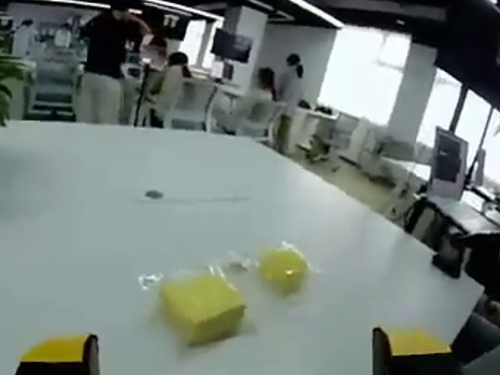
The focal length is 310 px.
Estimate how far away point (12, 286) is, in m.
0.314
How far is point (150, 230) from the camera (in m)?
0.543
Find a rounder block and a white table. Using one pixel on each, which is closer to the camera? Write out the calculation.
Rounder block: at (284, 268), depth ≈ 47.9 cm
White table: at (22, 265), depth ≈ 35.4 cm
Depths: 35.4 < 47.9
Closer: white table
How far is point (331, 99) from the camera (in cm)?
560.8
